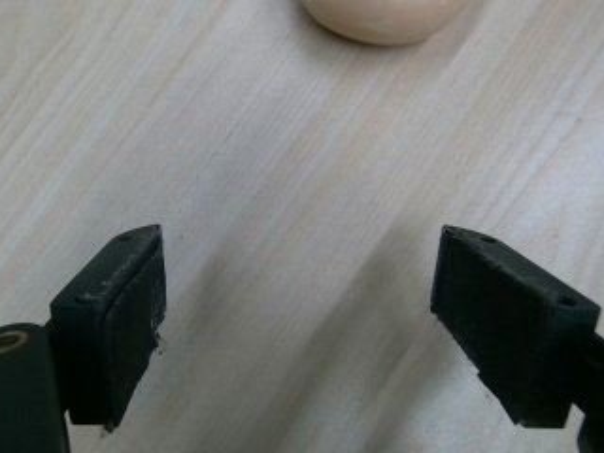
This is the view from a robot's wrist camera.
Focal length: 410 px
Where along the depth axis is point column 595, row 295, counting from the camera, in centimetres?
About 12 centimetres from the camera.
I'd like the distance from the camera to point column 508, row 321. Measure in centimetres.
About 8 centimetres.
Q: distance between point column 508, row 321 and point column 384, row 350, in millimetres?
approx 48 millimetres
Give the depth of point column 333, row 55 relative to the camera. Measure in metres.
It's about 0.13 metres away.
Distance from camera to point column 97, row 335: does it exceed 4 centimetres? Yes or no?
Yes
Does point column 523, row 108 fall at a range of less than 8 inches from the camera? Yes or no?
Yes
